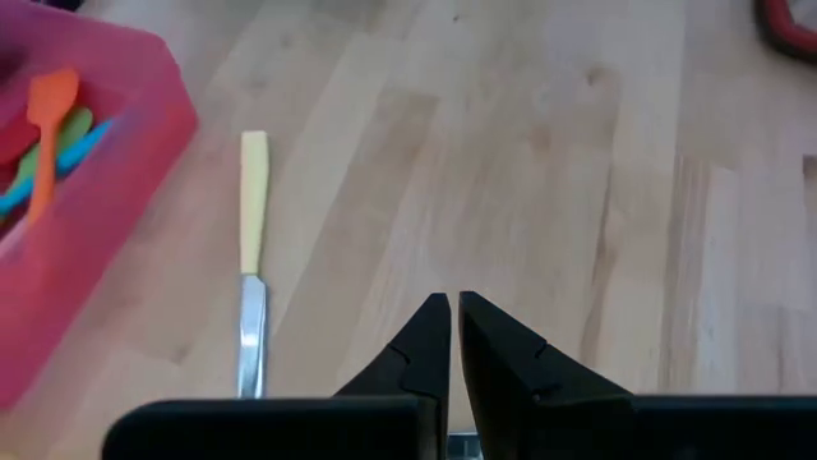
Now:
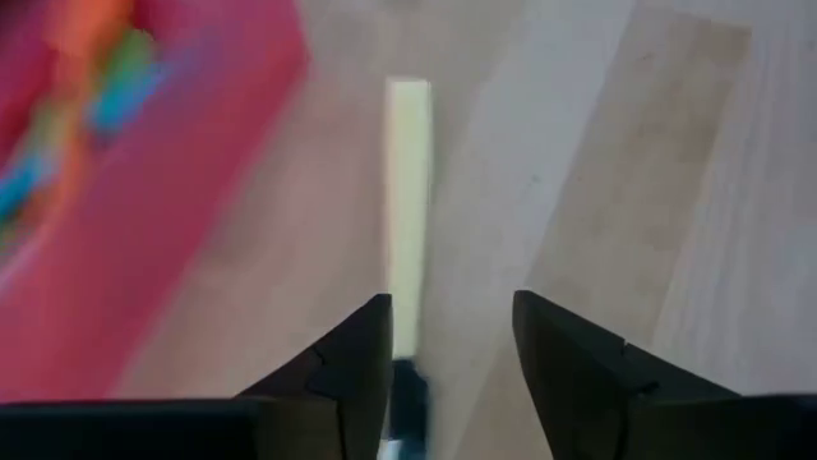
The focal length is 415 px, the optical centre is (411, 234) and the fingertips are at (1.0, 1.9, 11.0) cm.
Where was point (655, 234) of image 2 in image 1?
[383, 209]
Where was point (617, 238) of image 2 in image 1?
[364, 212]
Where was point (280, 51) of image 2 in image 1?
[179, 118]
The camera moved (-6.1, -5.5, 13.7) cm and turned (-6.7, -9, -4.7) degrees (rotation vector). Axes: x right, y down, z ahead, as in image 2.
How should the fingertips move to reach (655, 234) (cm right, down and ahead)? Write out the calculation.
Same point in image 1: (383, 209)
Lens distortion: small
Without the rotation = (383, 209) rotated by (6.7, 9, 4.7) degrees = (453, 160)
Disparity in x = 453 - 655 = -202 px
Pixels from centre = 453 - 411 = 42 px
Depth = (focal length * move right - pixels from centre * move ahead) / disparity = (415 * (-6.1) - 42 * 13.7) / (-202) = (-2531.5 - 575.4) / (-202) = -3106.9 / (-202) = 15.4 cm
Right of the camera = (x - centre x) * depth / focal length = (655 - 411) * 15.4 / 415 = 9.1 cm
Down from the camera = (y - centre y) * depth / focal length = (234 - 234) * 15.4 / 415 = 0.0 cm
Offset = (right, down, depth) - fingertips = (9.1, 0.0, 15.4) - (1.0, 1.9, 11.0) = (8.1, -1.9, 4.4) cm
Would closing now pinch that exact spot? no
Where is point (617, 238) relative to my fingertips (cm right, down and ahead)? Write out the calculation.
Same point in image 1: (364, 212)
Lens distortion: small
Without the rotation = (364, 212) rotated by (6.7, 9, 4.7) degrees = (433, 162)
Disparity in x = 433 - 617 = -184 px
Pixels from centre = 433 - 411 = 22 px
Depth = (focal length * move right - pixels from centre * move ahead) / disparity = (415 * (-6.1) - 22 * 13.7) / (-184) = (-2531.5 - 301.4) / (-184) = -2832.9 / (-184) = 15.4 cm
Right of the camera = (x - centre x) * depth / focal length = (617 - 411) * 15.4 / 415 = 7.6 cm
Down from the camera = (y - centre y) * depth / focal length = (238 - 234) * 15.4 / 415 = 0.1 cm
Offset = (right, down, depth) - fingertips = (7.6, 0.1, 15.4) - (1.0, 1.9, 11.0) = (6.6, -1.8, 4.4) cm
Would closing now pinch that exact spot? no
